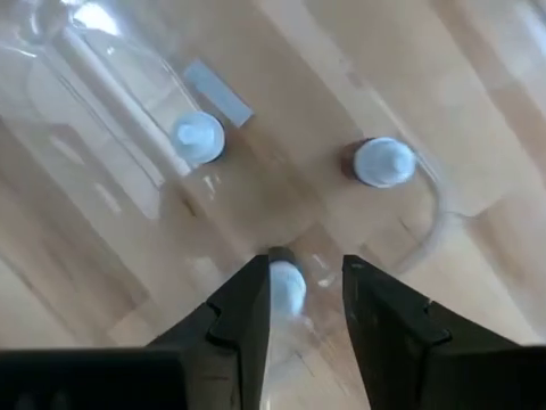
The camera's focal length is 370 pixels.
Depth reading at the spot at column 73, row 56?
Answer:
156 millimeters
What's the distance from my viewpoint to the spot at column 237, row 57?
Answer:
158 millimeters
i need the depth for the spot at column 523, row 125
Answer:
164 millimeters
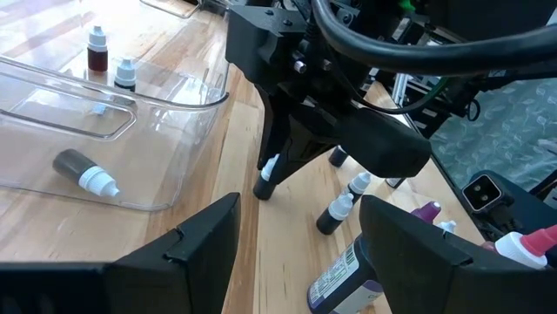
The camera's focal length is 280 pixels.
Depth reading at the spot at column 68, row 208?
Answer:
192 millimeters
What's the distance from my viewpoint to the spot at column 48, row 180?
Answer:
200 millimeters
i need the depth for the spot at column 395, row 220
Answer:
81 millimeters
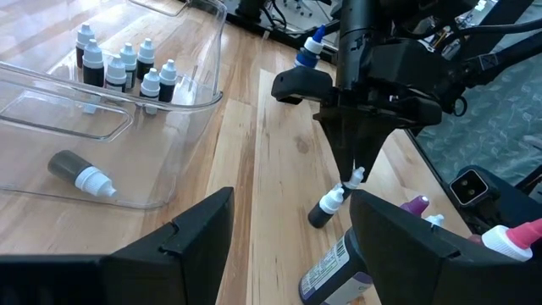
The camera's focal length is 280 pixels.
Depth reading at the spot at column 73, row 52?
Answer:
324 millimeters
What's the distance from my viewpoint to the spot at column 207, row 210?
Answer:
83 millimeters
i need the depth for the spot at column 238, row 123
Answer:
350 millimeters
